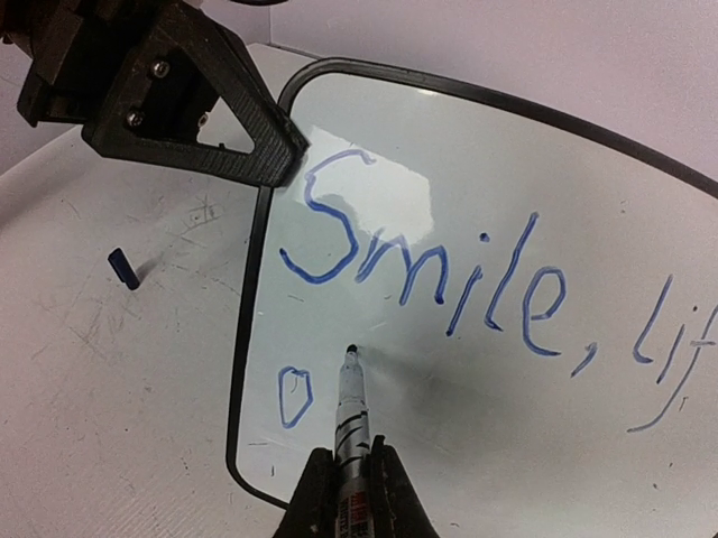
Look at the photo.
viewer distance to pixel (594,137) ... 101 millimeters.
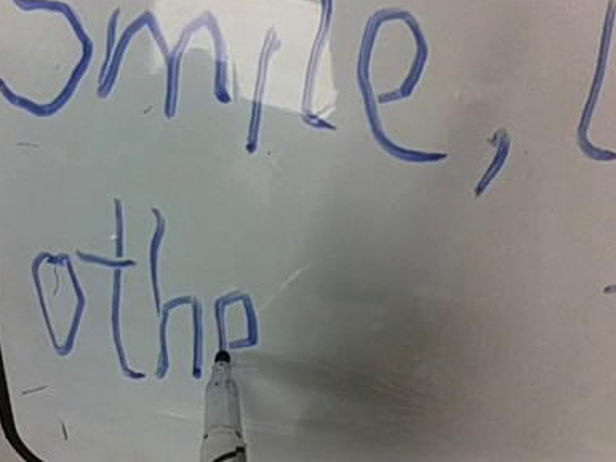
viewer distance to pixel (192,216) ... 130 millimeters.
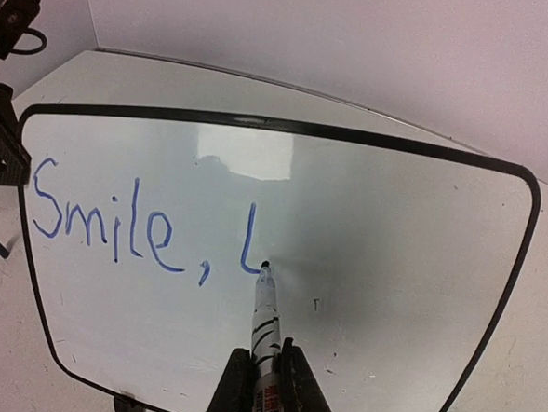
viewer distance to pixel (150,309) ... 171 millimeters.
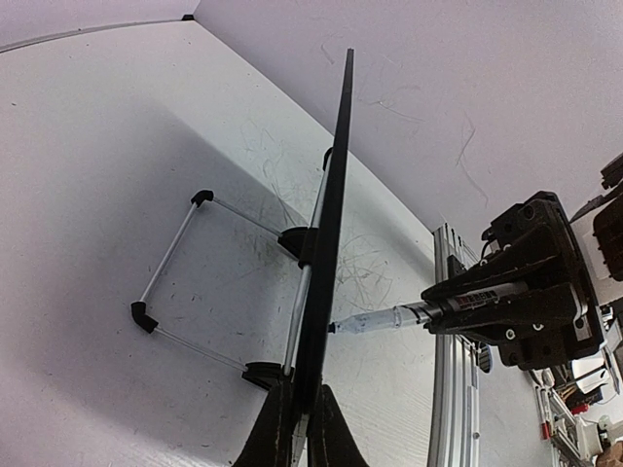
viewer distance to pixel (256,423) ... 70 millimeters.
